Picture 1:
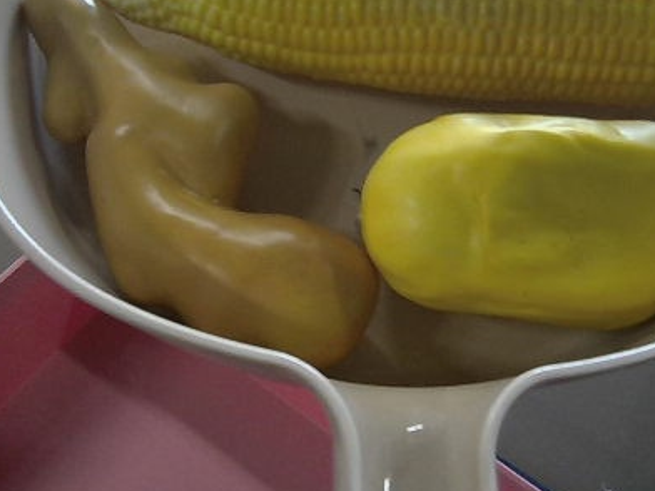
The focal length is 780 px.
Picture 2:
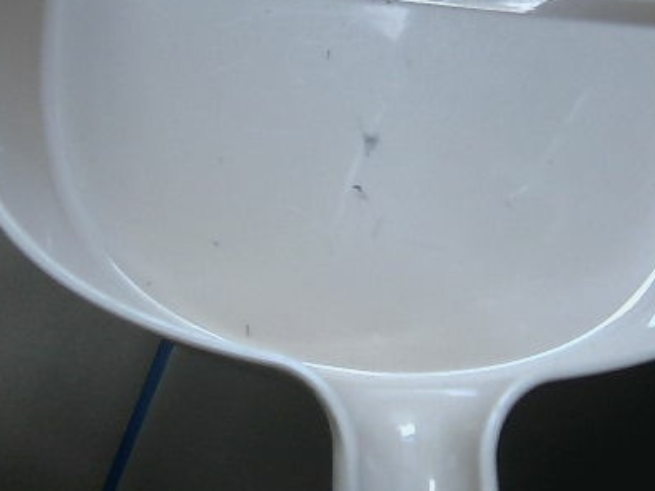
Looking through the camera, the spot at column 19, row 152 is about 20.1 cm away.
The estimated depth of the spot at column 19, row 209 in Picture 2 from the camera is 18.6 cm.
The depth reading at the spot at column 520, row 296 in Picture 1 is 18.2 cm.
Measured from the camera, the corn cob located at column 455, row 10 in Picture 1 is 20.4 cm away.
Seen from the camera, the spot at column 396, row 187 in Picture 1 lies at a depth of 18.4 cm.
